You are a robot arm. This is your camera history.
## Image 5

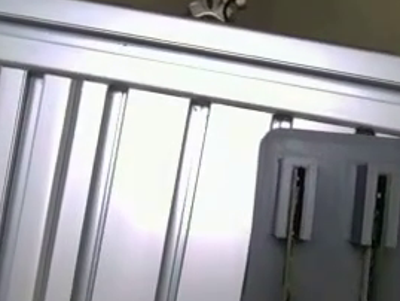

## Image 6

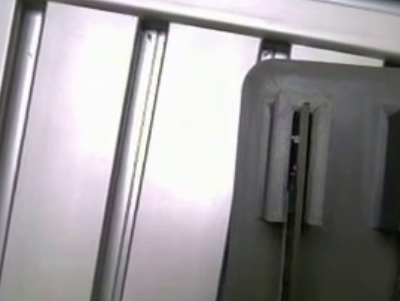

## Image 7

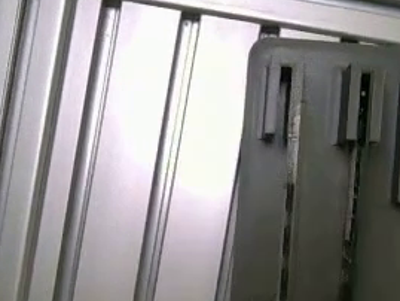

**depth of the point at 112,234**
~0.284 m

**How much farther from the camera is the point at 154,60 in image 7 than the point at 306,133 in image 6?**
0.137 m

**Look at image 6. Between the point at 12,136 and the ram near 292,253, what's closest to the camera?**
the ram near 292,253

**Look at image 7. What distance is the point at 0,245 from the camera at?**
~0.286 m

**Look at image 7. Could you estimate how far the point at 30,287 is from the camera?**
~0.282 m

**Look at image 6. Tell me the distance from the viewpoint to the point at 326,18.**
~0.187 m

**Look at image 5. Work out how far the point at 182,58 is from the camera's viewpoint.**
~0.286 m

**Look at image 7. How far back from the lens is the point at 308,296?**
~0.266 m

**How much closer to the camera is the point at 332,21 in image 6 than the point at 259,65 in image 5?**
0.093 m

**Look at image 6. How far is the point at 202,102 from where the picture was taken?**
~0.186 m

